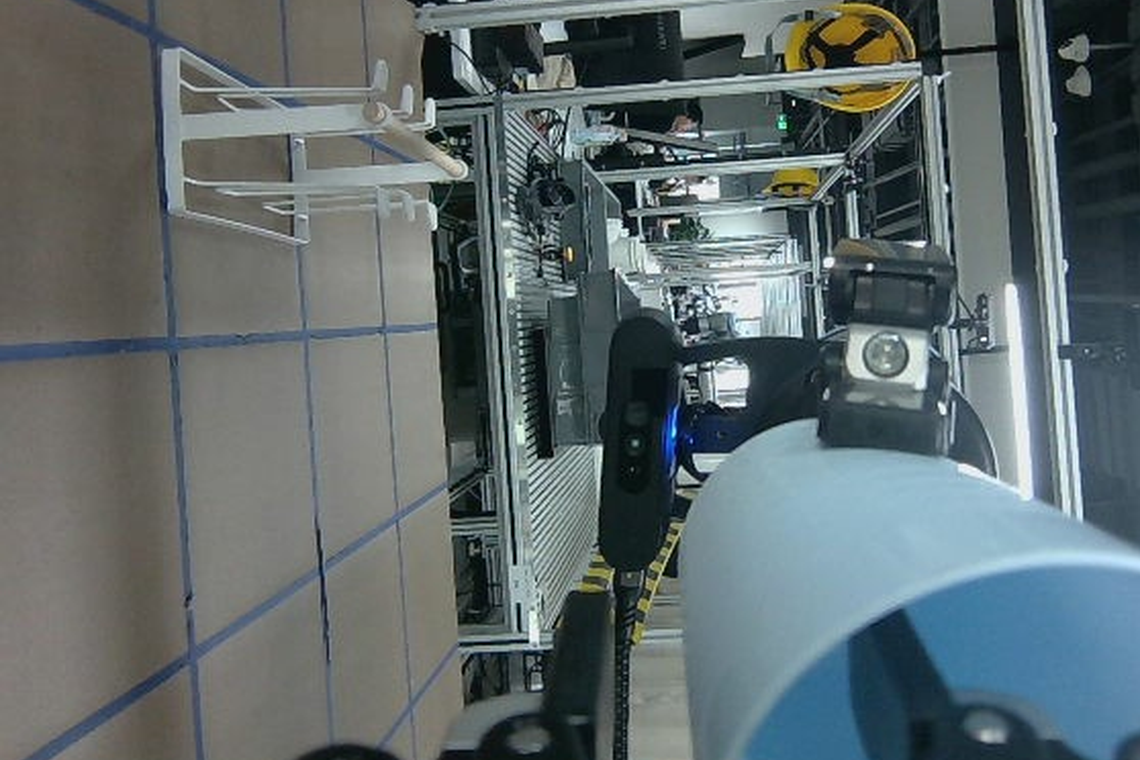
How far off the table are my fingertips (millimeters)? 413 mm.
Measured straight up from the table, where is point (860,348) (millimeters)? 443 mm.
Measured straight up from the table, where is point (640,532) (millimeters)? 383 mm.
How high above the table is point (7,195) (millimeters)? 0 mm.
